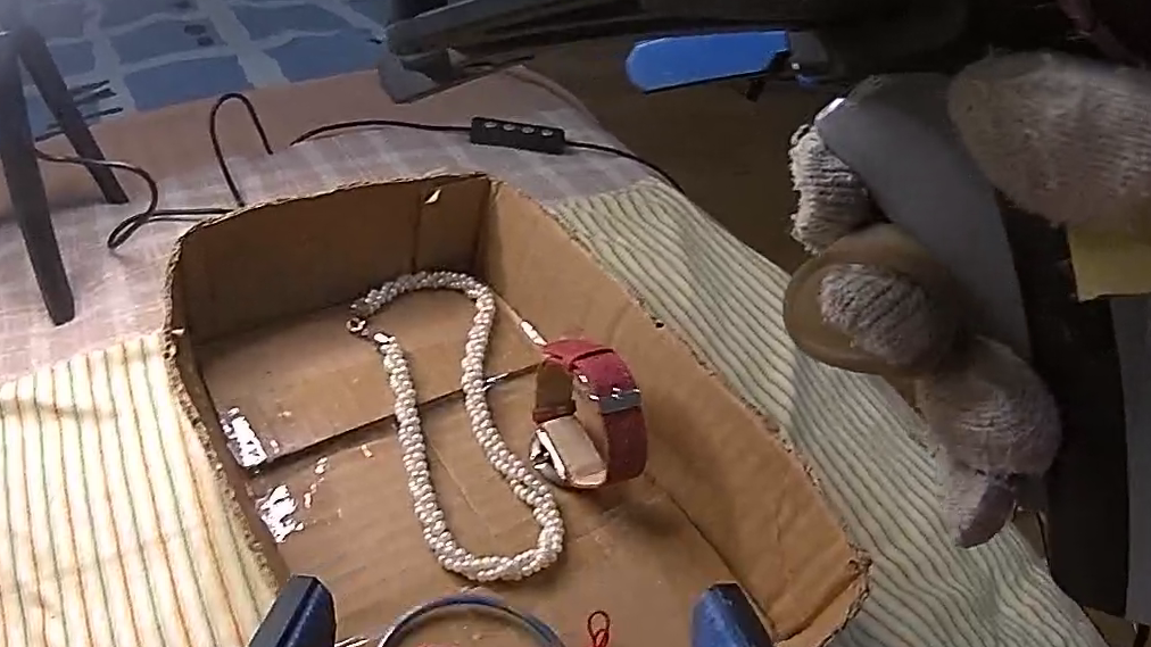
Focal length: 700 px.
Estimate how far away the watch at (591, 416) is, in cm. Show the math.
Actual span ≈ 6.0 cm
Opposite edges: (584, 489), (599, 343)
Span in pixels = √((599 − 584)² + (489 − 343)²) = 147 px
Distance = focal length × actual span ÷ span in pixels = 700 × 6.0 ÷ 147 = 28.6 cm
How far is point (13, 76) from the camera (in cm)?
25.5
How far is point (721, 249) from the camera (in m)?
0.438
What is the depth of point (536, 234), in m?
0.328
